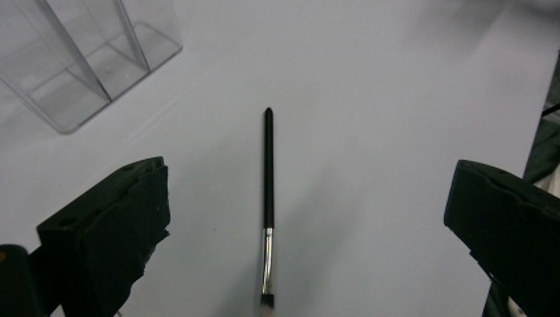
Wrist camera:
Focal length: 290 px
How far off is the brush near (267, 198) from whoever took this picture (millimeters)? 206 mm.
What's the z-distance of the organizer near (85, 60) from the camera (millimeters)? 194 mm.
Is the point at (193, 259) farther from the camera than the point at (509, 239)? Yes.
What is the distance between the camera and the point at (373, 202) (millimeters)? 215 mm.
